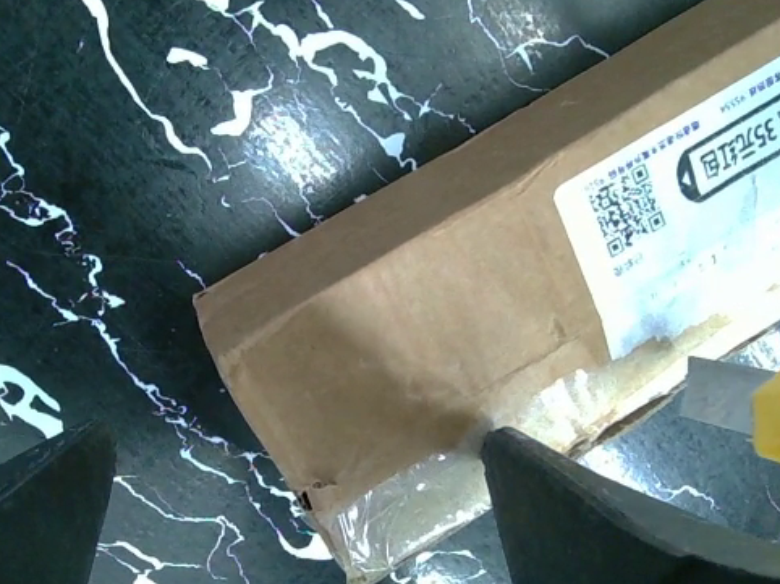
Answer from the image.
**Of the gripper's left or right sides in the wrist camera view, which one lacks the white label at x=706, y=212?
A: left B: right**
A: left

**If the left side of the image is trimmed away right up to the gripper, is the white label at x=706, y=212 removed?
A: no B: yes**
A: no

